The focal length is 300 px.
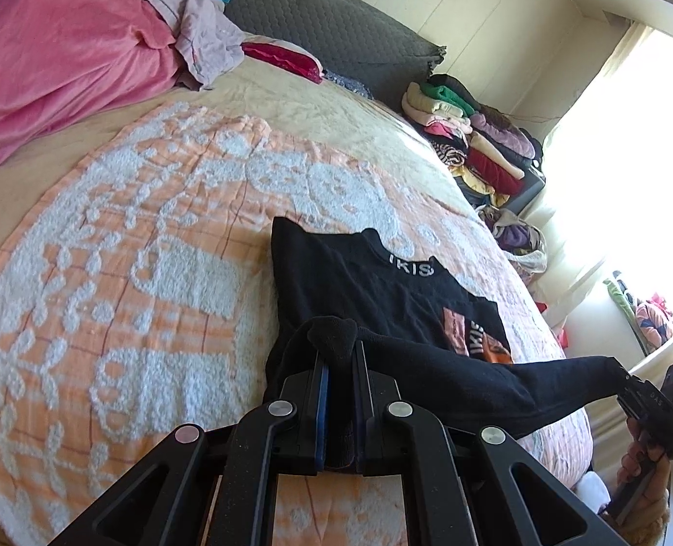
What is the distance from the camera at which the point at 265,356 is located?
0.237m

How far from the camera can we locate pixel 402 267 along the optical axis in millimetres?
415

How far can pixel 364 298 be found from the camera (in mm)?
308

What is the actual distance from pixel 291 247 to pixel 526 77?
2.942 metres

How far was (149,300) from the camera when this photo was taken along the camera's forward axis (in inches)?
8.35

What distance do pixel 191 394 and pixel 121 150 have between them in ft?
1.099

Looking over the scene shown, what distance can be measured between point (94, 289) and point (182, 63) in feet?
2.082

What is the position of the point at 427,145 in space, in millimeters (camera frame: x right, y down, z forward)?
(445, -630, 1333)

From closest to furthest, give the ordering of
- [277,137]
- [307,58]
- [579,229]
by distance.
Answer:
1. [277,137]
2. [307,58]
3. [579,229]

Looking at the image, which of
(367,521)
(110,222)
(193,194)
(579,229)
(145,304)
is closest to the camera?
(367,521)

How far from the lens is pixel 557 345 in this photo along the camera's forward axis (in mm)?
583

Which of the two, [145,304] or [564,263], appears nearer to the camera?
[145,304]

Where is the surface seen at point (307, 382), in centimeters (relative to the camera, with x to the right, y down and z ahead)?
(-0.9, 3.5, 9.1)

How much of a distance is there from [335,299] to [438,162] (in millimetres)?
1124

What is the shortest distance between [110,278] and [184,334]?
0.086 m

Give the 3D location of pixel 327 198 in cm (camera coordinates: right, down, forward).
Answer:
(-1.4, -11.8, 46.7)

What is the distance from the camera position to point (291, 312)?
0.256m

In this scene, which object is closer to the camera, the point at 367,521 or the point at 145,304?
the point at 367,521

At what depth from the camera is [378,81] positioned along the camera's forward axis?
67.47 inches

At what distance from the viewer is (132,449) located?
0.130 meters

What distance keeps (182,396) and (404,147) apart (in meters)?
1.132

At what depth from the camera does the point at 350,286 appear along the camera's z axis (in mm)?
309

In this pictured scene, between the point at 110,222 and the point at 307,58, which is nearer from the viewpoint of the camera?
the point at 110,222
